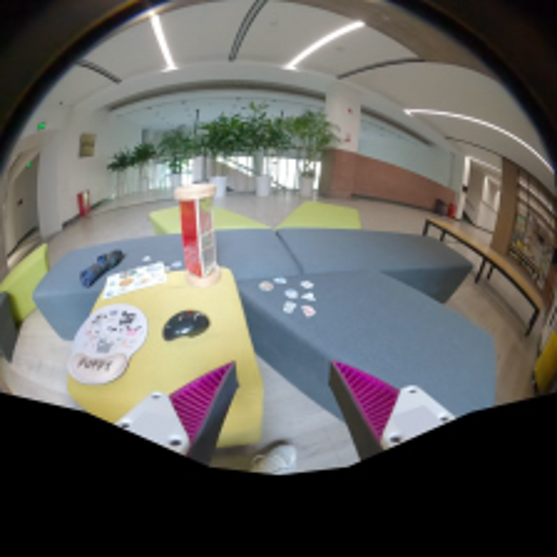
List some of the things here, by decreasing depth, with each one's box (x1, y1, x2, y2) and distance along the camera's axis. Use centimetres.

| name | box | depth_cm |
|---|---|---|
| green potted plant | [157, 127, 194, 186] | 473.3 |
| green potted plant | [132, 142, 157, 191] | 448.9 |
| green potted plant | [107, 149, 132, 196] | 430.5 |
| green potted plant | [286, 109, 341, 196] | 352.4 |
| green potted plant | [241, 102, 291, 196] | 341.2 |
| green potted plant | [199, 114, 244, 196] | 316.1 |
| yellow ottoman | [276, 201, 361, 229] | 142.9 |
| yellow ottoman | [149, 206, 269, 236] | 114.7 |
| blue upholstered bench | [278, 229, 472, 303] | 88.9 |
| sticker sheet | [102, 261, 167, 298] | 55.1 |
| blue upholstered bench | [239, 271, 497, 420] | 52.3 |
| black computer mouse | [162, 311, 209, 341] | 40.3 |
| yellow ottoman | [67, 269, 264, 448] | 32.0 |

